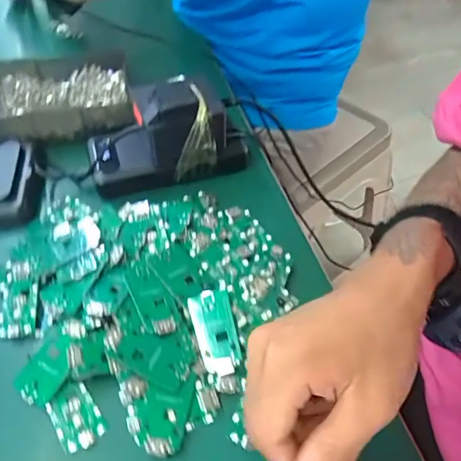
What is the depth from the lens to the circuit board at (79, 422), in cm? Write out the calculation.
Edges: (62, 387), (92, 446)
True span parallel to the image plane ≈ 4.7 cm
Apparent span = √((92 − 62)² + (446 − 387)²) = 66 px
Focal length ≈ 470 px
Distance from the camera = focal length × true span / apparent span = 470 × 4.7 / 66 = 33.5 cm
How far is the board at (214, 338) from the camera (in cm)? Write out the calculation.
Edges: (205, 290), (227, 376)
True span parallel to the image plane ≈ 6.7 cm
Apparent span = √((227 − 205)² + (376 − 290)²) = 89 px
Distance from the camera = focal length × true span / apparent span = 470 × 6.7 / 89 = 35.4 cm
